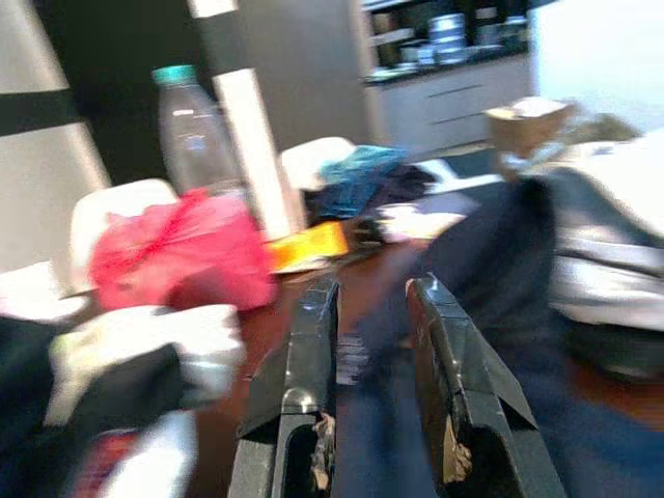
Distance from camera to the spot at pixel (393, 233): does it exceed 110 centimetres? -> Nope.
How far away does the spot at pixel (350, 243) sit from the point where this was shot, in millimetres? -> 530 millimetres.
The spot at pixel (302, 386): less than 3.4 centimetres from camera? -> Nope.
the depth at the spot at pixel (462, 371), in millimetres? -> 71 millimetres.
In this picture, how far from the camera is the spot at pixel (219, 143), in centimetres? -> 49.7 centimetres.
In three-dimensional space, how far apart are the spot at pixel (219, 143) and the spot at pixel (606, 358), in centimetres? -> 42.8 centimetres.
